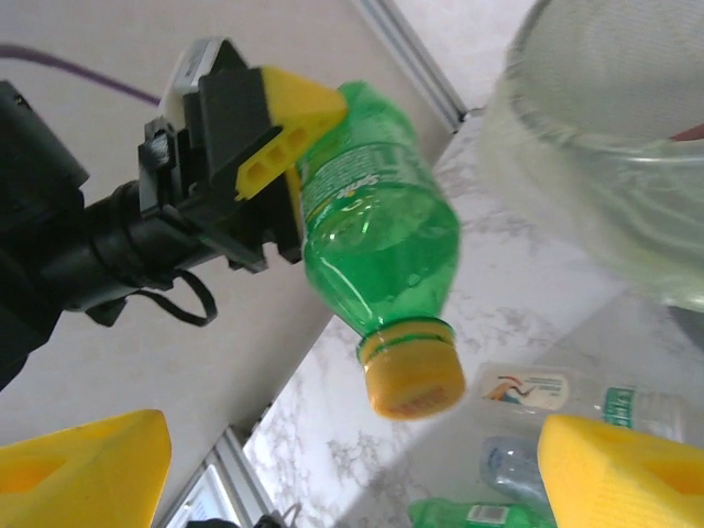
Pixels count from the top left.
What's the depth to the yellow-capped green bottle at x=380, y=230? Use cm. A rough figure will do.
Approximately 15 cm.

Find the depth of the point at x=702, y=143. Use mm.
It's 148 mm away.

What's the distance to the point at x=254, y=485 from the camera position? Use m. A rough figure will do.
Roughly 0.63 m from the viewpoint.

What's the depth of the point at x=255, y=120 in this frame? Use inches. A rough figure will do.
It's about 7 in away.

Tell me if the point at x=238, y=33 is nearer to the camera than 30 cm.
Nope.

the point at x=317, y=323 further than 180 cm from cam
Nope.

